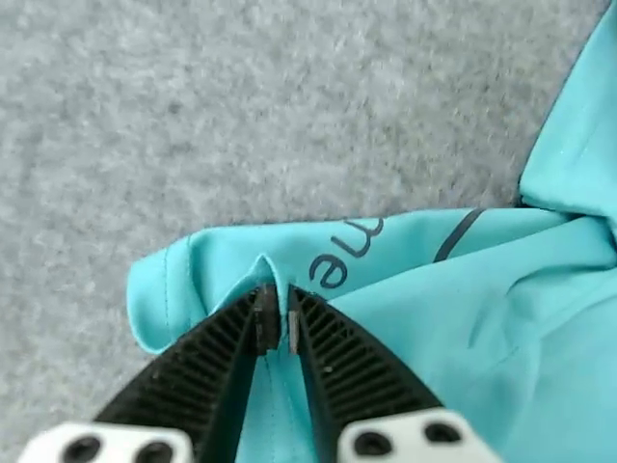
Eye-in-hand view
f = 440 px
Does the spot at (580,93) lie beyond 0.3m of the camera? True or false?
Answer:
False
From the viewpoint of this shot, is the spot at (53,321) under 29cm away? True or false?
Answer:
True
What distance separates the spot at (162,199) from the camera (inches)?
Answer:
5.7in
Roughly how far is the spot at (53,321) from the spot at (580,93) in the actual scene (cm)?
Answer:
19.7cm
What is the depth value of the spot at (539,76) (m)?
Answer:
0.161m
